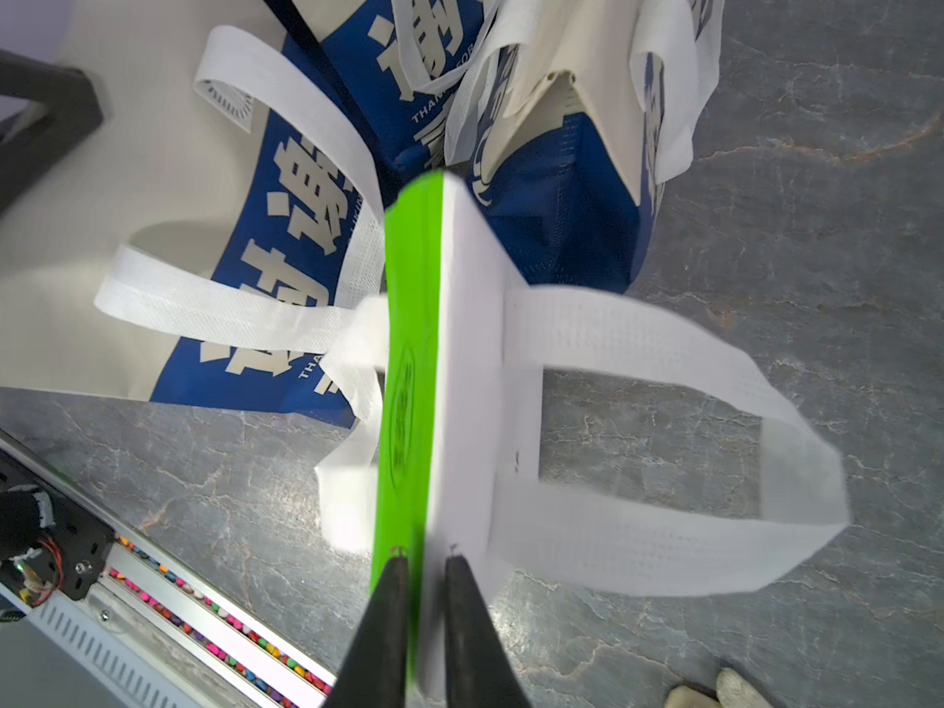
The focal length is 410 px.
Straight-line range from the fingertips to the bag at (x=590, y=80): 144 mm.
